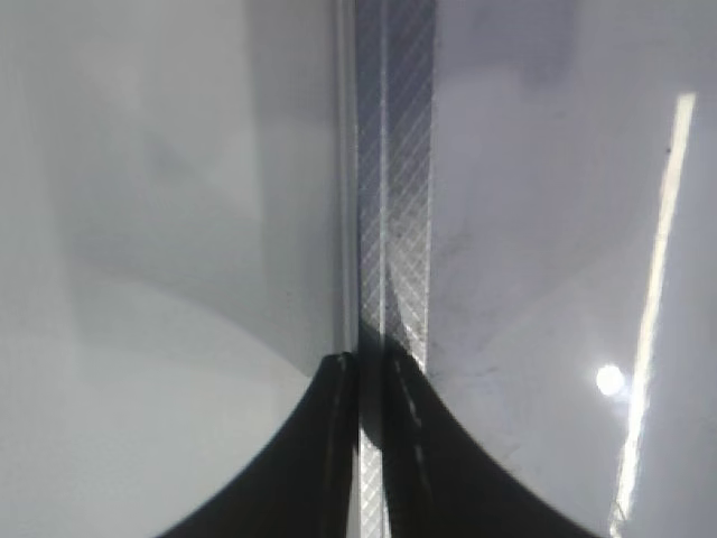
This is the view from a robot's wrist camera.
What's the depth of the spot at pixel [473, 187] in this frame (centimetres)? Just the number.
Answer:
11.5
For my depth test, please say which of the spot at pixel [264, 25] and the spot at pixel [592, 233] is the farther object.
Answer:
spot at pixel [592, 233]
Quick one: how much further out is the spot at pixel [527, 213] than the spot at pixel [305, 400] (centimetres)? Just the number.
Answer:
2.5
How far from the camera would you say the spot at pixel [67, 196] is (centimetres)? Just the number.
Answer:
9.8
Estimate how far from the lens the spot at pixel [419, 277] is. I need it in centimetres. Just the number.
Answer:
11.7
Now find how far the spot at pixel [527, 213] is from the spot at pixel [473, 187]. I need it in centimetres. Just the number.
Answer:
1.5
